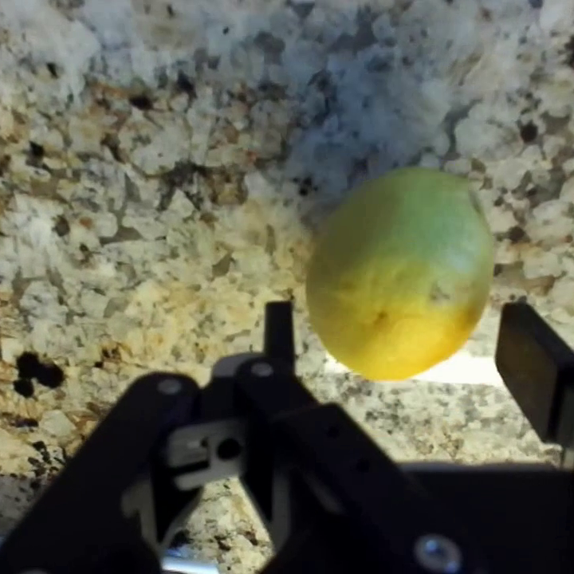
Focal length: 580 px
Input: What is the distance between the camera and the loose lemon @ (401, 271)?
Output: Estimated at 15.8 centimeters.
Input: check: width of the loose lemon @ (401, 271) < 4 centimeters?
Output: No
